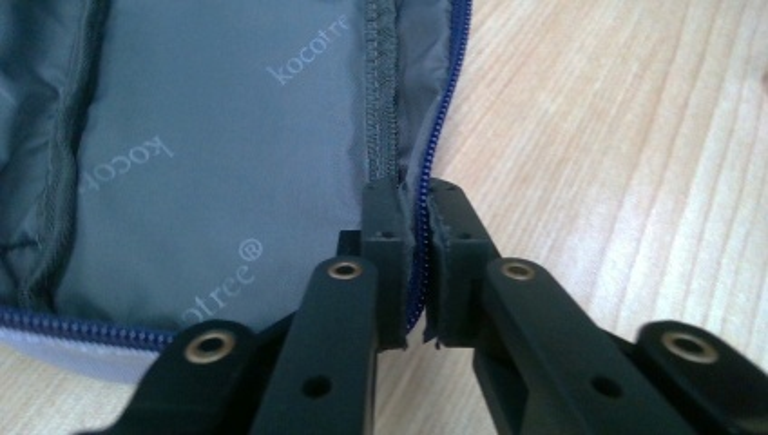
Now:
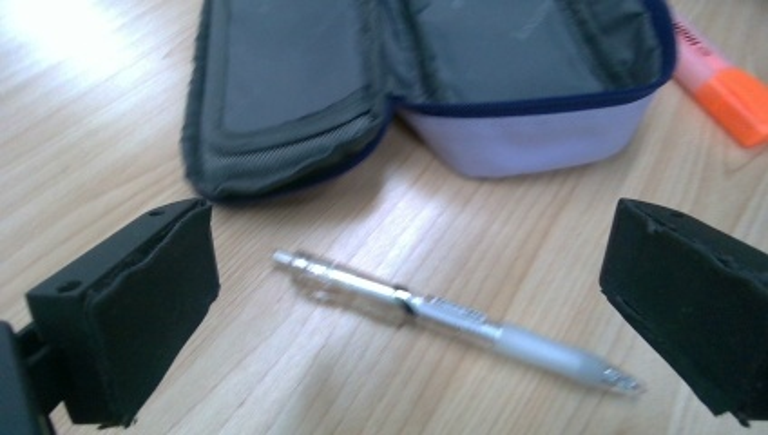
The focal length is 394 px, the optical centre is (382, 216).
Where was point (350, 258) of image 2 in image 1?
out of view
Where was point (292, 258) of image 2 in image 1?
out of view
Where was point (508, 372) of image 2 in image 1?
out of view
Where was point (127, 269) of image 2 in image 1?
on the gripper
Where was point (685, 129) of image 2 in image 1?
out of view
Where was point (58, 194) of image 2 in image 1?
out of view
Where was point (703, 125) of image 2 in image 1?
out of view
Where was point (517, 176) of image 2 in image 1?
out of view
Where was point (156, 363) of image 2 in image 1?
on the gripper
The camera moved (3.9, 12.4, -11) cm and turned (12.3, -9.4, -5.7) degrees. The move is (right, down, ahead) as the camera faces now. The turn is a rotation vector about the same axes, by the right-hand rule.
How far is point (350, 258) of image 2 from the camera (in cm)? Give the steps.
Same point in image 1: out of view, so can't triangulate
Estimated depth ≈ 17.1 cm
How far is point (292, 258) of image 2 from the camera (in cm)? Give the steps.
Same point in image 1: out of view, so can't triangulate
Estimated depth ≈ 16.2 cm
